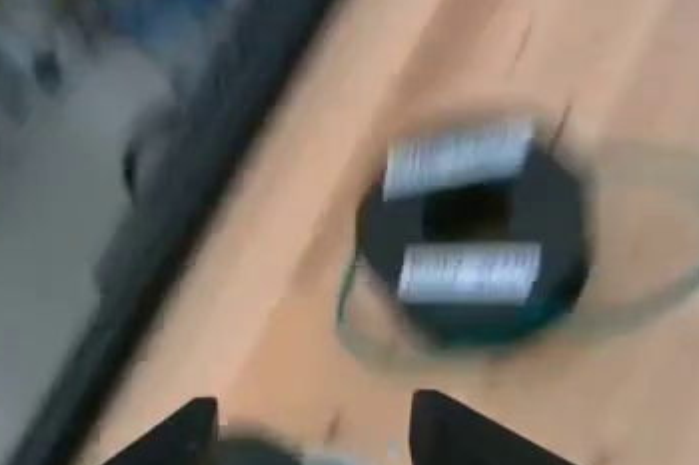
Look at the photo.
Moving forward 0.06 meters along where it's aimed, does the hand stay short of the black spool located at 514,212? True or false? true
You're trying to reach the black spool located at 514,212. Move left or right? right
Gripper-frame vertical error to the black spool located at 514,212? up by 0.020 meters
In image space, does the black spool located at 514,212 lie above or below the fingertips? above
